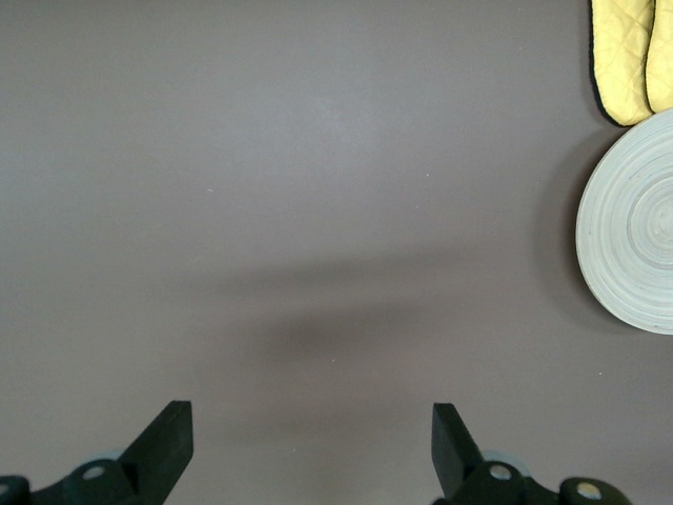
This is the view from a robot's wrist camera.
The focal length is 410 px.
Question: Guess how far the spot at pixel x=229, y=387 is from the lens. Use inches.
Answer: 22.5 inches.

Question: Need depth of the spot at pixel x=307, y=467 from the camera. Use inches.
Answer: 23.5 inches.

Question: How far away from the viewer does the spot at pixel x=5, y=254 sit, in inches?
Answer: 20.9 inches.

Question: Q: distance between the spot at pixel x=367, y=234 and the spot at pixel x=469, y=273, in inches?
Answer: 5.9 inches.

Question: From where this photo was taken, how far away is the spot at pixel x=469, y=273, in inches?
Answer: 21.7 inches.

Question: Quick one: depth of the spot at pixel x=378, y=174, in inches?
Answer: 20.7 inches.

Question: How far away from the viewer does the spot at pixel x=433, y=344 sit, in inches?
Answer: 22.4 inches.

